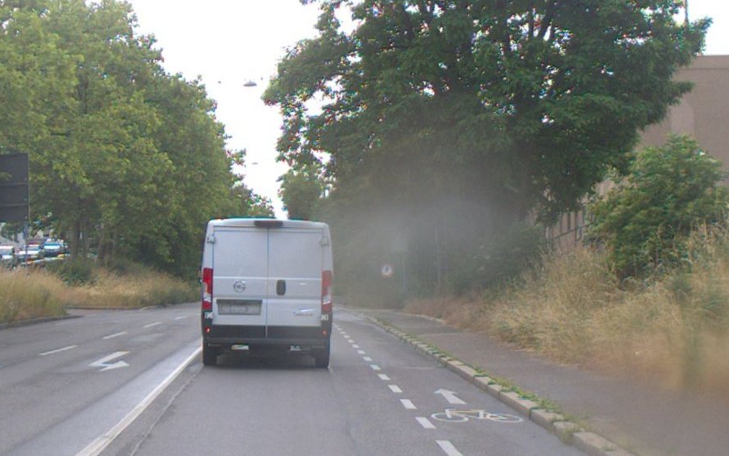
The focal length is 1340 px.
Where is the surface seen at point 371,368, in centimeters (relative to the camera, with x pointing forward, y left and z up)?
(2021, -10, -203)

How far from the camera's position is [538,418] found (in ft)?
45.2

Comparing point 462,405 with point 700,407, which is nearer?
point 700,407

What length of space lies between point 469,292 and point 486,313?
22.8ft

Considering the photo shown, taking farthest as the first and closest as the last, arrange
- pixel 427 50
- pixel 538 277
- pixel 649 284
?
pixel 427 50 > pixel 538 277 > pixel 649 284

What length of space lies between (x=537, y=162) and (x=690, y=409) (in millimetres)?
27973

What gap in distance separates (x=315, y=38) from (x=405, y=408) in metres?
27.0

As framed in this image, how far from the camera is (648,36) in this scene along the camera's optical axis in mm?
35918

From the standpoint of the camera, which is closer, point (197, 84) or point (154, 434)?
point (154, 434)

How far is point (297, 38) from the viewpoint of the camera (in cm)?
4008

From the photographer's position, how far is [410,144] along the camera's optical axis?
37.9m

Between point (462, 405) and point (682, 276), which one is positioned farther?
point (682, 276)

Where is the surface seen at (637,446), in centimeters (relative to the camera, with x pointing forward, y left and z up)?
(1093, -222, -169)

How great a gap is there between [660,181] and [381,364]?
646cm

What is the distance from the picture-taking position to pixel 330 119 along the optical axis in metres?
41.0

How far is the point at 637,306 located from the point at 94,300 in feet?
121

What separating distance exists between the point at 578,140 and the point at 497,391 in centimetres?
2895

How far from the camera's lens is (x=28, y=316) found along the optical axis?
37.2m

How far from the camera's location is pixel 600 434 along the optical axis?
11.8 meters

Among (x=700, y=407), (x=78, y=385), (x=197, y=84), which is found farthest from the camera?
(x=197, y=84)

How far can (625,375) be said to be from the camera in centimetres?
1747

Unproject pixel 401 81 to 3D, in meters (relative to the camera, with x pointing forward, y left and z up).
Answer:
(37.59, -1.01, 3.89)

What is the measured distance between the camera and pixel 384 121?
37.8 metres
